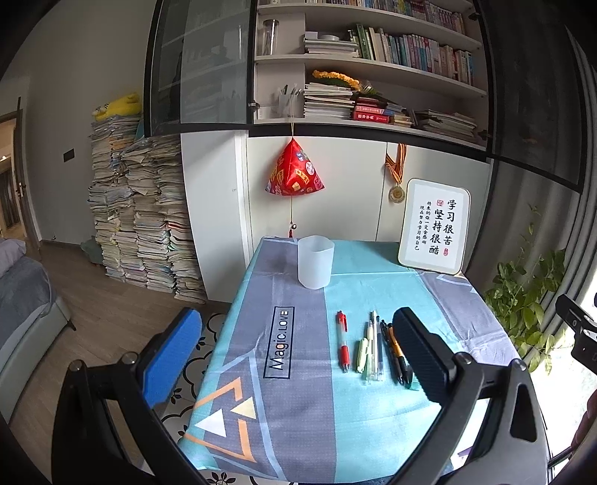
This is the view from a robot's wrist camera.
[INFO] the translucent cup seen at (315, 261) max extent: 4.6 inches
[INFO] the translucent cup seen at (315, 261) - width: 2.9 inches
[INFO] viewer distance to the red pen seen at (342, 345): 13.7 inches
